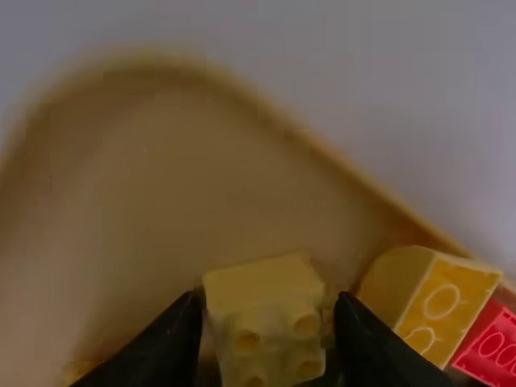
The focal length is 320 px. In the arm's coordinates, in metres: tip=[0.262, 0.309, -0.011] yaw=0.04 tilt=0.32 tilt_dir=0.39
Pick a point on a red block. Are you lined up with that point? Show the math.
Red block: pixel (484, 355)
Spot straight below the gripper: (266, 310)
Offset right in the image: about 0.099 m
Offset up in the image: about -0.047 m
Image right, in the arm's axes = (cos(yaw), sin(yaw)) = (cos(0.04), sin(0.04)) = (0.999, 0.040)
Image up, in the arm's axes = (-sin(yaw), cos(yaw)) = (-0.040, 0.999)
Move = offset right * image right + offset up * image up = 0.099 * (0.999, 0.040) + (-0.047) * (-0.040, 0.999) = (0.101, -0.043) m
New position = tip + move = (0.262, 0.309) + (0.101, -0.043) = (0.363, 0.266) m
Length of the move = sqrt(0.101^2 + (-0.043)^2) = 0.110 m
Lined up (within 0.02 m)? 0.110 >= 0.02, so no
